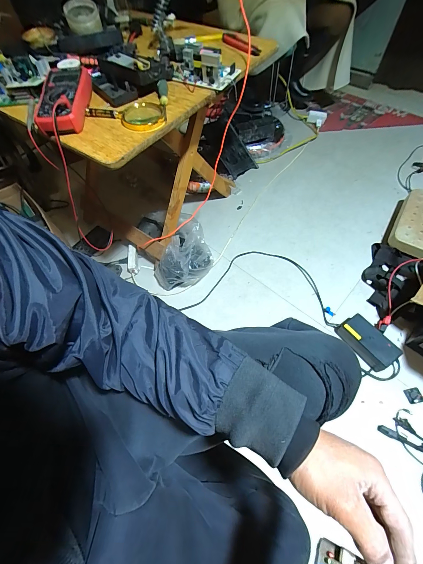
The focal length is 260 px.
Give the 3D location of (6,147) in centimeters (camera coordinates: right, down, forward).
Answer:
(-74.6, -48.9, 95.1)

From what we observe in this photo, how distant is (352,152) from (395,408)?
45.47 inches

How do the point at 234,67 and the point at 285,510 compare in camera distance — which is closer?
the point at 285,510

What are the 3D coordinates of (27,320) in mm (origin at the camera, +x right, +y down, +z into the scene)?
(-149, 31, 211)

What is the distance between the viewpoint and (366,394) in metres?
0.77

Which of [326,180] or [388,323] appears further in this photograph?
[326,180]

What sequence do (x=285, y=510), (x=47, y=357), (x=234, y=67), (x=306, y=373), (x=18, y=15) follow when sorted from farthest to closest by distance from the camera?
(x=18, y=15) > (x=234, y=67) > (x=285, y=510) > (x=306, y=373) > (x=47, y=357)

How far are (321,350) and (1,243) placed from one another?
1.147ft

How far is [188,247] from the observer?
885 mm

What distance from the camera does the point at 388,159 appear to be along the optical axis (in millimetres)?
1244

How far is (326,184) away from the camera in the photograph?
1.21 metres

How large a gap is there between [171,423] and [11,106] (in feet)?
2.42

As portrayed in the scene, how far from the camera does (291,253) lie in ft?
3.38

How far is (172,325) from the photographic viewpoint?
29.9 cm

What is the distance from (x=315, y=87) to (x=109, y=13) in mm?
1261

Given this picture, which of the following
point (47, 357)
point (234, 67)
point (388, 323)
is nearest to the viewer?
point (47, 357)

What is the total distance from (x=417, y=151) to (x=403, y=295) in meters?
0.82

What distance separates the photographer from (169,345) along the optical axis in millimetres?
285

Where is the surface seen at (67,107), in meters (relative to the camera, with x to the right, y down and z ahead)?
(-0.280, -0.339, 0.509)

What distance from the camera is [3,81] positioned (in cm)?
60.0

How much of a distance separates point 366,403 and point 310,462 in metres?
0.68

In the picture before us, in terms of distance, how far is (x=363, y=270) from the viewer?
963mm

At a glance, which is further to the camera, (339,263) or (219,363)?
(339,263)
